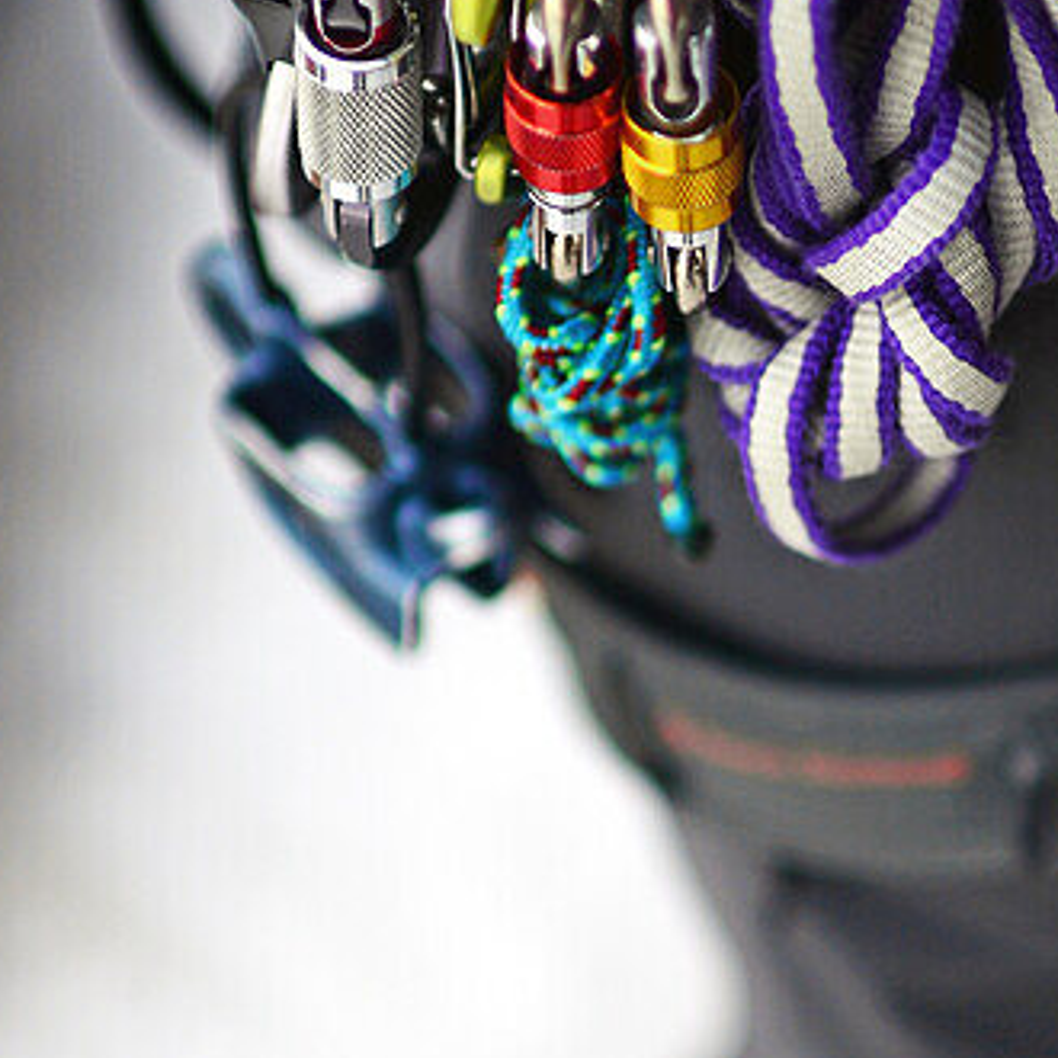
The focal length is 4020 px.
Operator: Measure the width of the teal cord at (601, 373) from the image.
a) 6.5 centimeters b) 11.6 centimeters c) 3.7 centimeters d) 2.1 centimeters
Robot: c
Operator: What's the distance to the grey softshell pants at (1056, 1005) from the camera position?
a) 97.3 centimeters b) 25.7 centimeters c) 50.0 centimeters d) 13.2 centimeters
Robot: a
